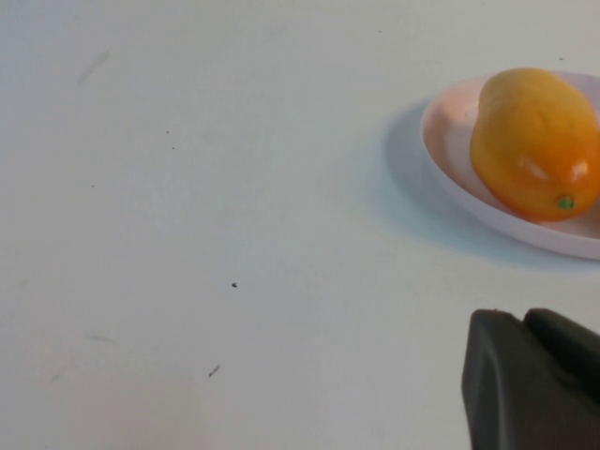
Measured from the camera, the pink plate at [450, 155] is 367 mm away.
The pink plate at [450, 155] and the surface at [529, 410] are 310 mm apart.
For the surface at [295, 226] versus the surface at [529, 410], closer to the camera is the surface at [529, 410].
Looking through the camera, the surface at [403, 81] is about 443 mm away.
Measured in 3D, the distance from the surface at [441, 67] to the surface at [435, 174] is 165 mm.
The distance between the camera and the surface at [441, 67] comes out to 458 mm.
